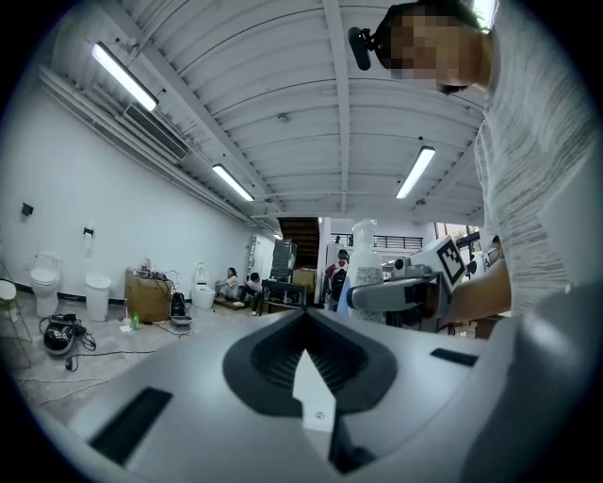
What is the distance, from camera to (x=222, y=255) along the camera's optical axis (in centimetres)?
384.4

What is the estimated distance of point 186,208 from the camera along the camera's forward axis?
264.3cm

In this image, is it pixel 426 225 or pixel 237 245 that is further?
pixel 426 225

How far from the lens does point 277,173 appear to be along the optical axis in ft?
8.533

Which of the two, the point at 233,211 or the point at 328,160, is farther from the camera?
the point at 233,211

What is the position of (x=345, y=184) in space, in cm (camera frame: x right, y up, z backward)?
(74.8, 104.4, -241.8)

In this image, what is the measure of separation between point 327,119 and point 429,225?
23.761 ft

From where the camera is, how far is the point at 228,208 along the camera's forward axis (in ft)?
11.291

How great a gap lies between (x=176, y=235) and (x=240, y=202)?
1.967 metres

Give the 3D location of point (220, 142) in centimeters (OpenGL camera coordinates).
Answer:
(-118.0, 141.4, -162.0)

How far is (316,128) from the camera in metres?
1.594

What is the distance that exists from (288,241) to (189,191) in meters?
2.804

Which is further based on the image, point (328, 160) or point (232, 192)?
point (232, 192)

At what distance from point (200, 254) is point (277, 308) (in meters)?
2.356

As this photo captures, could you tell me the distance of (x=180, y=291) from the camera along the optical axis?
2.080 meters

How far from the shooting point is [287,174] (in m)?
2.633

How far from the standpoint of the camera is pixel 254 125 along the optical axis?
62.01 inches
